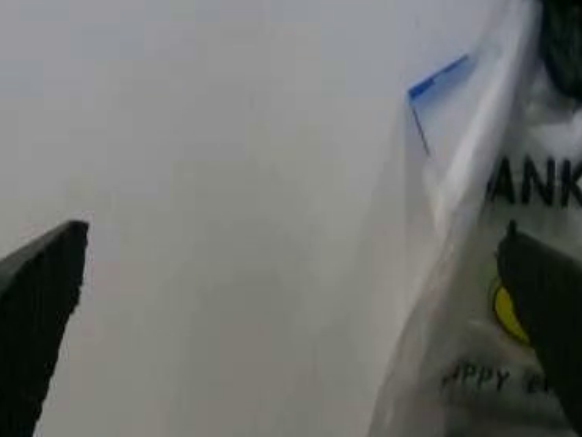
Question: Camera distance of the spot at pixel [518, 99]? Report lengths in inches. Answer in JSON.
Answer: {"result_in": 17.7}

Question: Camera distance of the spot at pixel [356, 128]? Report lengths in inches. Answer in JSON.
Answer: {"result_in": 19.1}

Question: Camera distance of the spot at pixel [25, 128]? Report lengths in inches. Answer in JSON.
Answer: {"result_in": 18.7}

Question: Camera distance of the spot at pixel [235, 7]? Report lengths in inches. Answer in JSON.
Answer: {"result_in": 18.3}

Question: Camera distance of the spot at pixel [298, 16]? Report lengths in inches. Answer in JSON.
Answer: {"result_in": 18.4}

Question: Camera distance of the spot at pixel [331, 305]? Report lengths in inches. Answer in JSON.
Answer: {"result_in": 20.0}

